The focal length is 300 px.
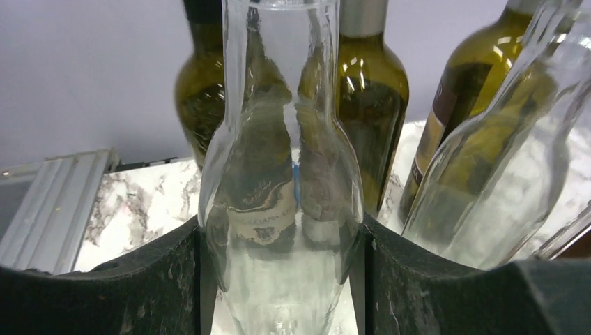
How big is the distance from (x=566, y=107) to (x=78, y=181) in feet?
1.624

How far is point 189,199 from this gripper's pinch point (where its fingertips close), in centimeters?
25.9

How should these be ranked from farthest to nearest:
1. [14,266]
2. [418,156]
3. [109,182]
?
[109,182], [14,266], [418,156]

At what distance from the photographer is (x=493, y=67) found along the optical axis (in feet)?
0.635

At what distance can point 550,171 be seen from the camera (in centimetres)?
14.1

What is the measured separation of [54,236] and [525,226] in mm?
443

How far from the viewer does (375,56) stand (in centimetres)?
16.8

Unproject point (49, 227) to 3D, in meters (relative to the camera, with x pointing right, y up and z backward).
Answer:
(-0.292, -0.068, -0.351)

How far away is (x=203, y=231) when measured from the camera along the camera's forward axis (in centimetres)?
10.5

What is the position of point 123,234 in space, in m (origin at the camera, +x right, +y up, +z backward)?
(-0.199, -0.075, -0.343)

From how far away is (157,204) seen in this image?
0.371 meters

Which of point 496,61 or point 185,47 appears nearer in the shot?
point 496,61

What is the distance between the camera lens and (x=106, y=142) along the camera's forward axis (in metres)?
0.436

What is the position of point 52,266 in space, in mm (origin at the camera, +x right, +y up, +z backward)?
(-259, -102, -316)

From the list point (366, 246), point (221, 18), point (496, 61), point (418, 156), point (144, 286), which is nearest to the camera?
point (144, 286)

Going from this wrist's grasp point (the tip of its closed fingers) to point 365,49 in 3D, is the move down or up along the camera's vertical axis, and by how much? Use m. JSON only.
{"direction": "up", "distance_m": 0.085}

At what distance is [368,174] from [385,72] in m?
0.074

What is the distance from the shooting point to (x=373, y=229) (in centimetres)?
10.3

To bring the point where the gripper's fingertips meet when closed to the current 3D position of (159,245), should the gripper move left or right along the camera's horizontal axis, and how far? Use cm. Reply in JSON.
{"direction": "left", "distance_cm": 3.7}

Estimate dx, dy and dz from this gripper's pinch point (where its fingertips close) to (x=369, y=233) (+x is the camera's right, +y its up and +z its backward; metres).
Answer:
(0.029, -0.002, 0.050)

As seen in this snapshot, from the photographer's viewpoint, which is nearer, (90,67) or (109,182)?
(90,67)

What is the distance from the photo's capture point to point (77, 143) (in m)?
0.426

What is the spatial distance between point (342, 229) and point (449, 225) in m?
0.104

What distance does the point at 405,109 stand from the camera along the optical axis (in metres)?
0.193

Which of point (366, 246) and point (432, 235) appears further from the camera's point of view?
point (432, 235)

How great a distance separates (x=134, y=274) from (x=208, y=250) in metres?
0.042

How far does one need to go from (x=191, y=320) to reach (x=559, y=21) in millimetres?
165
